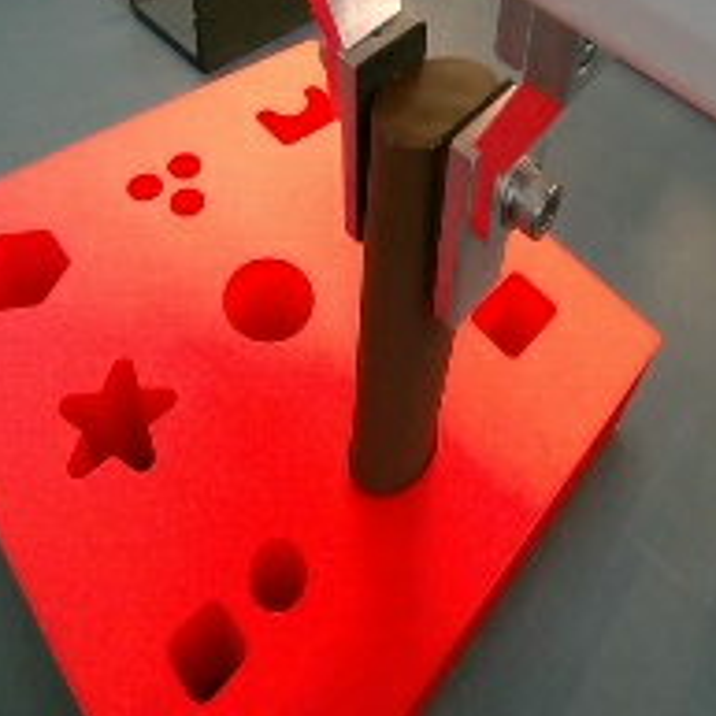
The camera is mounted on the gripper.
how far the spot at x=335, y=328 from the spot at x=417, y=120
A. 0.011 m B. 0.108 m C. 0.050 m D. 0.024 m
B
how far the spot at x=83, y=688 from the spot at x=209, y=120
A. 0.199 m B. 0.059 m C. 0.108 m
A
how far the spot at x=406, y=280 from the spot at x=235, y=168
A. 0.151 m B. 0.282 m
A
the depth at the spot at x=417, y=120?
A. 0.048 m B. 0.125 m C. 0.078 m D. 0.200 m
B
